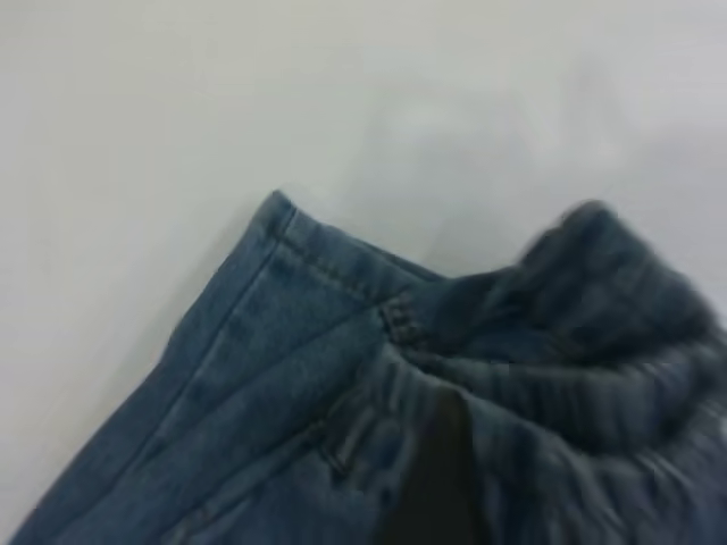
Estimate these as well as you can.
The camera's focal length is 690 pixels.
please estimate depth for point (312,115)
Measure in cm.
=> about 28.7 centimeters
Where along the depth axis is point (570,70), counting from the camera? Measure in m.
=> about 0.292 meters
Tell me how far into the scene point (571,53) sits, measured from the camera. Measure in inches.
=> about 11.6 inches
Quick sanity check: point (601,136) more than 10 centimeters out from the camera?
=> yep
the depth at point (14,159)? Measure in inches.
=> about 11.1 inches
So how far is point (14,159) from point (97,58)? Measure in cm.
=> about 5.6 centimeters
